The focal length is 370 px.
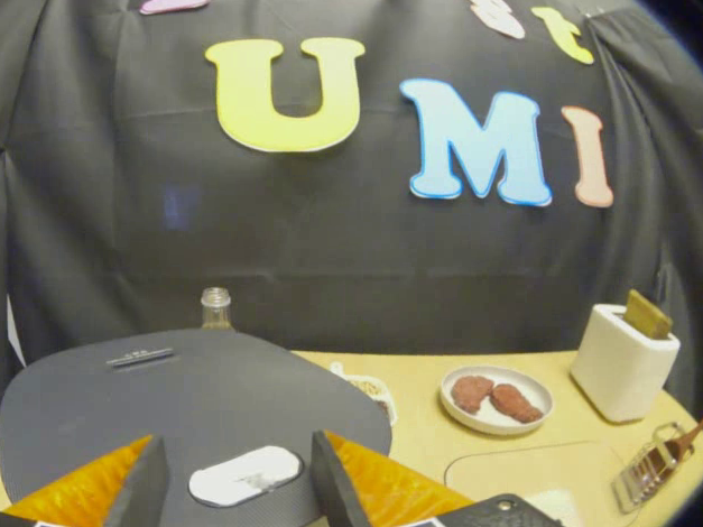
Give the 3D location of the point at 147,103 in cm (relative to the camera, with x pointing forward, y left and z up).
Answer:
(63.6, 42.2, 42.5)

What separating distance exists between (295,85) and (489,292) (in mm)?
671

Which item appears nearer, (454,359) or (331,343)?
(454,359)

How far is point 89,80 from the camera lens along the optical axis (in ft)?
1.966

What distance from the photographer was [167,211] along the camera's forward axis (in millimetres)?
669

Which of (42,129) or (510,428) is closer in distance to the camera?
(510,428)

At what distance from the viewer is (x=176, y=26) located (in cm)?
63.5

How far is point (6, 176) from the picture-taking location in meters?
0.556

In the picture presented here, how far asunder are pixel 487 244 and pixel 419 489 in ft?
2.478

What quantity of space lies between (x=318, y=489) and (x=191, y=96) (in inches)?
31.97

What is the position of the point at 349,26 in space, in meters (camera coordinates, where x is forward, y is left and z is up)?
(0.698, -0.054, 0.646)

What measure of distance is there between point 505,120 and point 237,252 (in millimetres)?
741

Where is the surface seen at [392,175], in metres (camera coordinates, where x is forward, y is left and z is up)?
(0.741, -0.096, 0.208)

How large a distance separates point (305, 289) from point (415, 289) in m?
0.239

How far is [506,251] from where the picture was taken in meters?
0.797

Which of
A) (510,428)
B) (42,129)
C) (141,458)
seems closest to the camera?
(141,458)

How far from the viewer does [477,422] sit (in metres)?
0.429

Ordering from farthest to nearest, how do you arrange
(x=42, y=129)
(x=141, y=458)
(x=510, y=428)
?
1. (x=42, y=129)
2. (x=510, y=428)
3. (x=141, y=458)

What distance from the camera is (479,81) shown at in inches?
29.81

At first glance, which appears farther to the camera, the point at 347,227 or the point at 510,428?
the point at 347,227

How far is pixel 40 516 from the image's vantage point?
0.049 m

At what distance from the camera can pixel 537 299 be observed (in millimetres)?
827

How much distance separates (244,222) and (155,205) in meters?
0.201
